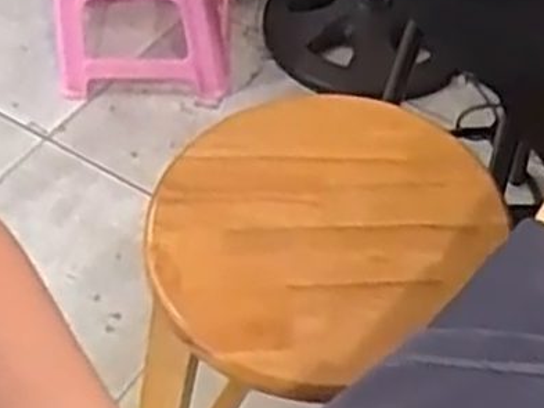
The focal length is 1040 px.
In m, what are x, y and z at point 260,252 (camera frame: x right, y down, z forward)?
(-0.008, 0.037, 0.799)

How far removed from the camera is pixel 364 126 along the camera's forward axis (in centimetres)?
88.6

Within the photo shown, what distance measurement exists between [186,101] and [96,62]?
15.4 cm

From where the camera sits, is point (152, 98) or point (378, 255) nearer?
point (378, 255)

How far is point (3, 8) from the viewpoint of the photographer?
72.14 inches

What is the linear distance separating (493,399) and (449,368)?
0.089ft

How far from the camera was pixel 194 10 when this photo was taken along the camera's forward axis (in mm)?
1508

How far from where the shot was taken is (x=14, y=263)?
1.278 feet

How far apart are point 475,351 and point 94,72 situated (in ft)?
4.066

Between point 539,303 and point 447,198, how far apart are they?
0.923ft

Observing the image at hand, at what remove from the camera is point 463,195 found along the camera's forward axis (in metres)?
0.825

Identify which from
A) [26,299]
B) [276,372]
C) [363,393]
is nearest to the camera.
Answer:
[26,299]

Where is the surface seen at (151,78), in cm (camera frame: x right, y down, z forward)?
(-19.1, -20.0, 166.6)

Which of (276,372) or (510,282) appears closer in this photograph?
(510,282)

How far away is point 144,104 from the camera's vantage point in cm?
168.1

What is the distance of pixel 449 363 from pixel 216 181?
0.349 m

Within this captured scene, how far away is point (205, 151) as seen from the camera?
0.853 m

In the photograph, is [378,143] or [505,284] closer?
[505,284]

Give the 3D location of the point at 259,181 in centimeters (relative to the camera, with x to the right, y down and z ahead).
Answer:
(-1.0, -1.8, 83.3)

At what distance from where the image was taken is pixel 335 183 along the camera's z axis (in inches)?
32.99

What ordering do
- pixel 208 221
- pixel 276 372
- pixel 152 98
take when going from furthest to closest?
pixel 152 98 → pixel 208 221 → pixel 276 372

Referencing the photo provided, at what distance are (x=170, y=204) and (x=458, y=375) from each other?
357 millimetres

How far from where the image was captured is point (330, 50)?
1696 mm
